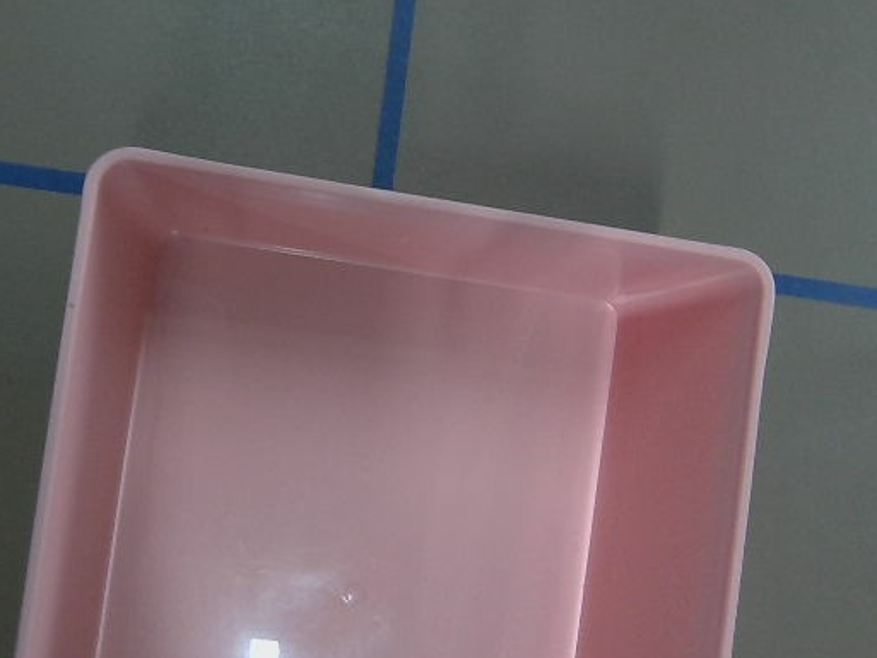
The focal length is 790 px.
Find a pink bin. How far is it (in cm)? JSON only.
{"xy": [397, 477], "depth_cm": 37.1}
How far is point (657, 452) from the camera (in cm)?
33.8
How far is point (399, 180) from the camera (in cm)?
37.5
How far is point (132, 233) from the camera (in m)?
0.313
